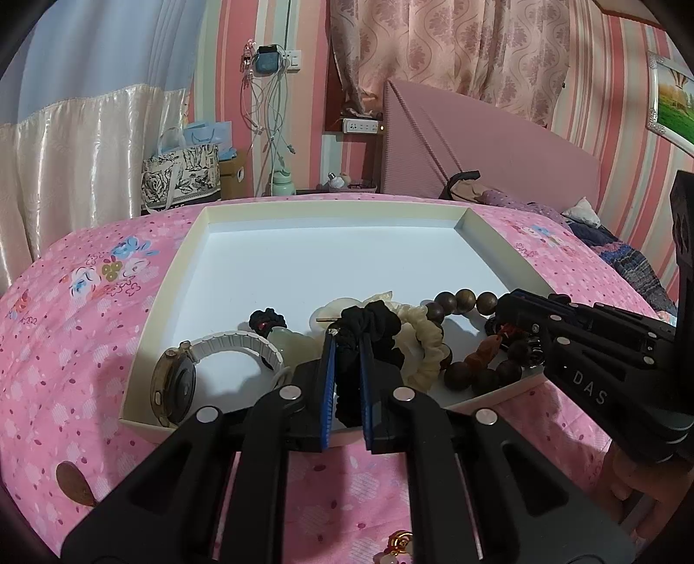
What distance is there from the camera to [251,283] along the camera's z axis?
0.715 ft

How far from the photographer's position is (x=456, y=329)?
19.5cm

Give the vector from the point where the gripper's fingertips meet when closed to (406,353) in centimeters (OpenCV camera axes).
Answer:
(3.7, 1.2, 2.5)

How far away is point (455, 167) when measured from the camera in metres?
1.04

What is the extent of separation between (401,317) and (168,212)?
1.073 ft

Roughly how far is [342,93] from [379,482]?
114.0 cm

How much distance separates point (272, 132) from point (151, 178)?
56.0 cm

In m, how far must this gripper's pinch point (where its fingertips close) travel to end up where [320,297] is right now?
0.09

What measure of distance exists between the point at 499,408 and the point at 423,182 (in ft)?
3.46

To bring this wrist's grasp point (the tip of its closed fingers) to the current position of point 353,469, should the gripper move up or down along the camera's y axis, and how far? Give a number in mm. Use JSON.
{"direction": "down", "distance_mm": 64}

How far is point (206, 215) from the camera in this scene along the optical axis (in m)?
0.26

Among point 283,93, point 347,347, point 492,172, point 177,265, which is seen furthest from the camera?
point 492,172

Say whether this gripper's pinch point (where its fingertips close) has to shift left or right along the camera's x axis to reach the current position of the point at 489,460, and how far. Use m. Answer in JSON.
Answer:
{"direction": "right", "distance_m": 0.036}

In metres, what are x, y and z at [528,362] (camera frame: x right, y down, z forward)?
(0.126, 0.060, 0.148)

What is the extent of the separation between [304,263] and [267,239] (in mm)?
58

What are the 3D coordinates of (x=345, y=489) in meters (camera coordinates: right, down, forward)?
(0.000, 0.106, 0.102)

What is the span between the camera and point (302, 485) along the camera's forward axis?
102mm

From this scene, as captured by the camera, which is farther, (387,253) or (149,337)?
(387,253)

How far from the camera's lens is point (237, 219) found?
27.4 cm

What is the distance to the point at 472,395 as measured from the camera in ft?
0.49

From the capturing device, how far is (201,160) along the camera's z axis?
23.26 inches

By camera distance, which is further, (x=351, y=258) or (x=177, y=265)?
(x=351, y=258)

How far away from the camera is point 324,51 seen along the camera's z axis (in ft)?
2.48

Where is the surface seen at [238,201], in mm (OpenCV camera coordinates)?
(-147, -103, 338)

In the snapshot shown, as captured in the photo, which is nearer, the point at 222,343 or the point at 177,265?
the point at 222,343

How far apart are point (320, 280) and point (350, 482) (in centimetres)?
16.1

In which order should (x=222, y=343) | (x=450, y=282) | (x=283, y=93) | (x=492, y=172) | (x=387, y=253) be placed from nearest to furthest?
(x=222, y=343) < (x=450, y=282) < (x=387, y=253) < (x=283, y=93) < (x=492, y=172)
